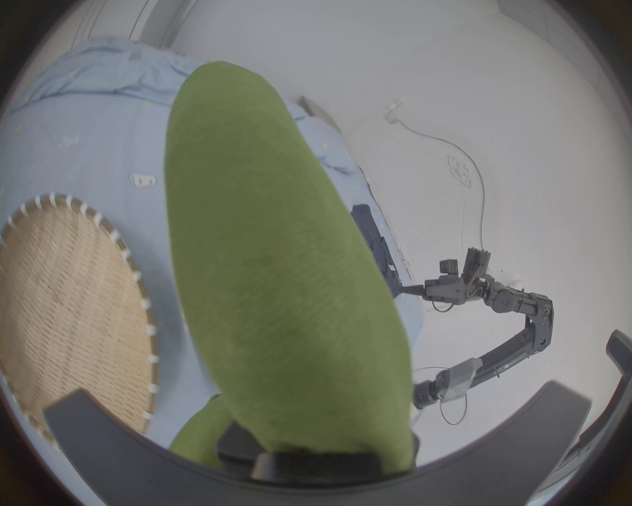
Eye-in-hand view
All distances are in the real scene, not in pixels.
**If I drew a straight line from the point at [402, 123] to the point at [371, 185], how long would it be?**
My estimate is 20.3 inches.

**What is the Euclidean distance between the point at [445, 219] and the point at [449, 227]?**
About 2.1 inches, straight-line.

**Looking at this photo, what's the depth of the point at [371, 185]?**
Around 44.9 inches.

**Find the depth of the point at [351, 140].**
The camera is 48.2 inches from the point at [351, 140].

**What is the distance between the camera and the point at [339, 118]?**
Roughly 54.3 inches from the viewpoint.

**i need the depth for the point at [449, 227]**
About 32.0 inches.

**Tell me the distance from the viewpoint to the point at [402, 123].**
Somewhere near 36.9 inches.

